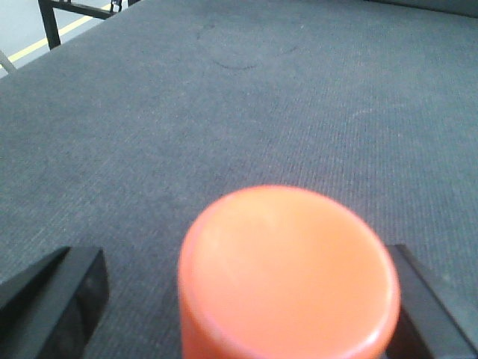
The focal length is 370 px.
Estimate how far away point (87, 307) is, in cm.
8.8
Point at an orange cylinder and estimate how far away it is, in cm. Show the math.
Location: (286, 277)
Edge pixels: (178, 272), (395, 272)
Apparent span = 395 - 178 = 217 px
Real span ≈ 4.2 cm
Depth = focal length · real span / apparent span = 370 · 4.2 / 217 = 7.2 cm
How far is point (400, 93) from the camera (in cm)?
27.5
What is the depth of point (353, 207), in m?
0.183
